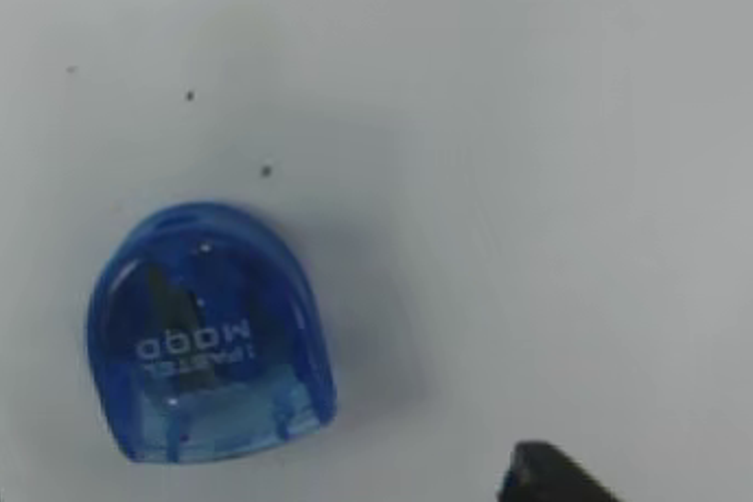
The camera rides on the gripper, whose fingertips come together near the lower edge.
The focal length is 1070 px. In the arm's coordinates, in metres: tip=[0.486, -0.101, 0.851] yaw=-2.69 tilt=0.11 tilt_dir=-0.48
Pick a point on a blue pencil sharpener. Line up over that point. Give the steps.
Blue pencil sharpener: at (209, 334)
Where the gripper would land: (258, 320)
Offset right in the image ≈ -0.008 m
Offset up in the image ≈ -0.003 m
Image right, in the arm's axes = (cos(yaw), sin(yaw)) = (cos(-2.69), sin(-2.69)) = (-0.900, -0.436)
Image up, in the arm's axes = (-sin(yaw), cos(yaw)) = (0.436, -0.900)
Move = offset right × image right + offset up × image up = -0.008 × (-0.900, -0.436) + (-0.003) × (0.436, -0.900) = (0.006, 0.006) m
Target = tip + move = (0.486, -0.101) + (0.006, 0.006) = (0.492, -0.095) m
Length of the move = √(0.006² + 0.006²) = 0.008 m
Already lined up (within 0.02 m)? 0.008 < 0.02, so yes
